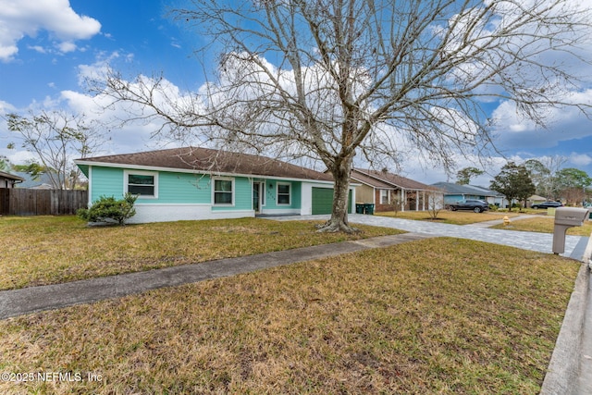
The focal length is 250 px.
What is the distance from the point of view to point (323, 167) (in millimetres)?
10273

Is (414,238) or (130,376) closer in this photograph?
(130,376)

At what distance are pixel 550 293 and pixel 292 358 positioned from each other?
514 centimetres

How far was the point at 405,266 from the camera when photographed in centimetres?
583

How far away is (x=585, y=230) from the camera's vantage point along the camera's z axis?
49.2 feet

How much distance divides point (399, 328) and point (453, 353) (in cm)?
59

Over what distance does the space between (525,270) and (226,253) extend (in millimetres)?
7305

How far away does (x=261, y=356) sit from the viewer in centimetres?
249

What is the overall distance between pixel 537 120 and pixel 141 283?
9968mm

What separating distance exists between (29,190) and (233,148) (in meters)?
16.4

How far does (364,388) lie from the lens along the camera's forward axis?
215 centimetres

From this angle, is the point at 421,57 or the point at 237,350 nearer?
the point at 237,350

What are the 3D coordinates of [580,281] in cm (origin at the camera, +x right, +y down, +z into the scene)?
(617, 183, 545)

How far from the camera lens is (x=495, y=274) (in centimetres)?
557

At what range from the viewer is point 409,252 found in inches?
290

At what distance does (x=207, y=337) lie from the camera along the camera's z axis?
9.18 ft

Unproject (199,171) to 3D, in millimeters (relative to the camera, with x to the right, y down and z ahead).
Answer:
(-4865, -1304, 12633)

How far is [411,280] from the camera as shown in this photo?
4.88m

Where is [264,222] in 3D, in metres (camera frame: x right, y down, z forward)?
(-1.65, 1.29, 13.00)

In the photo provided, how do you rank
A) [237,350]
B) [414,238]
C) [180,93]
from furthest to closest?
[414,238], [180,93], [237,350]

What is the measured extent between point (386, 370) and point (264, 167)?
14306mm

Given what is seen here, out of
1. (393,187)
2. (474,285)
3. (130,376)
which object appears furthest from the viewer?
(393,187)

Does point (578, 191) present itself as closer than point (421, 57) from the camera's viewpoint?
No
